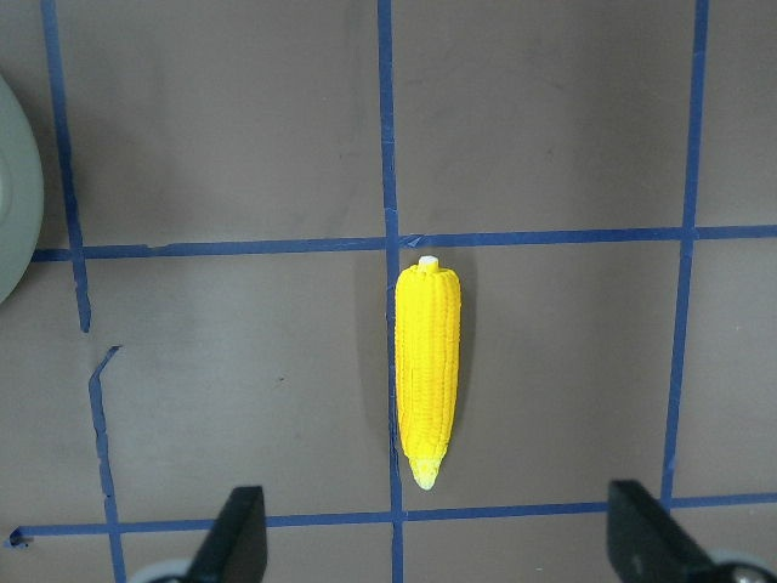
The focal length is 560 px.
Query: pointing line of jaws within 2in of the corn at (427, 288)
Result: yes
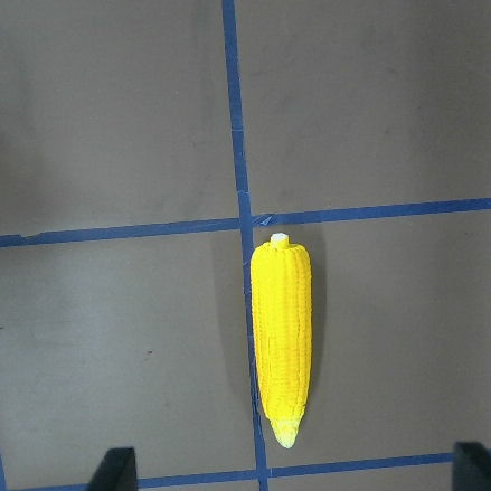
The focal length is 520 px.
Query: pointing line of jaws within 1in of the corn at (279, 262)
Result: no
